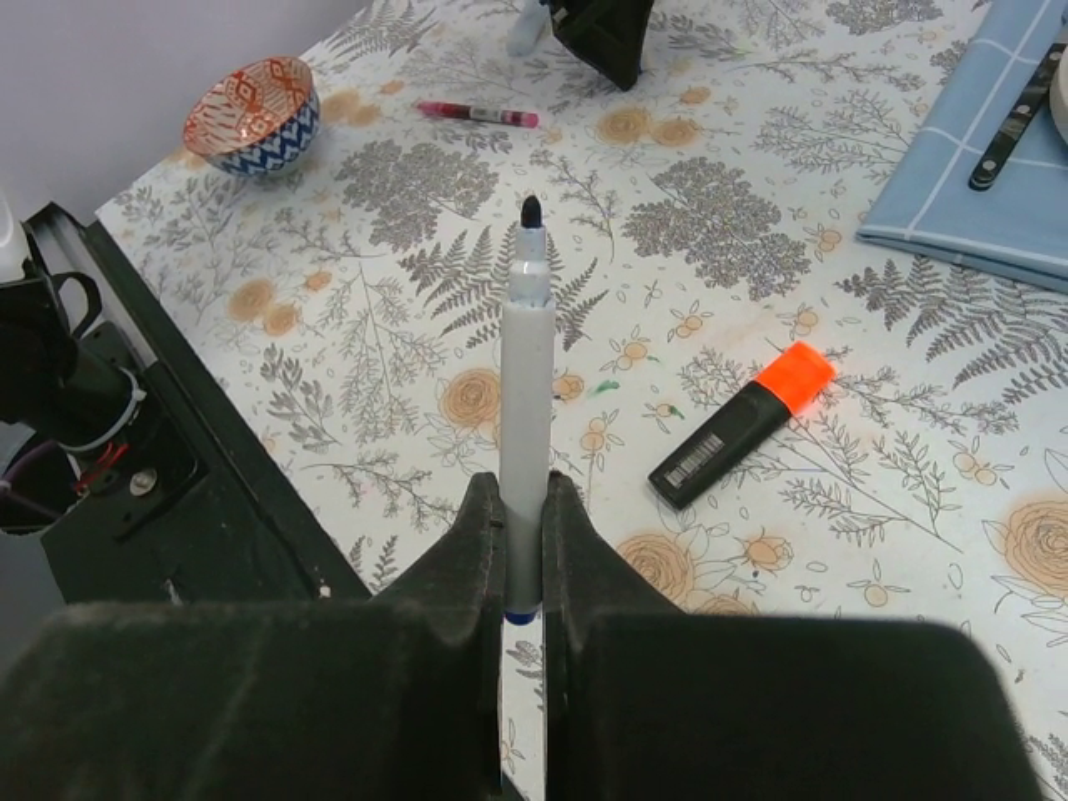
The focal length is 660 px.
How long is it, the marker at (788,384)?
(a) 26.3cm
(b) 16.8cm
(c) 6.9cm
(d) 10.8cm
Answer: d
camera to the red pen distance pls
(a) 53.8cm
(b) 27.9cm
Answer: a
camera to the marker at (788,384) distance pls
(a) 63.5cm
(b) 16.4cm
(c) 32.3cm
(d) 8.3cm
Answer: c
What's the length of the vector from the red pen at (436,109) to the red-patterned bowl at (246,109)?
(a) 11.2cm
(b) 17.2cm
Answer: b
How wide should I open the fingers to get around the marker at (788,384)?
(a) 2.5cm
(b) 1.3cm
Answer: a
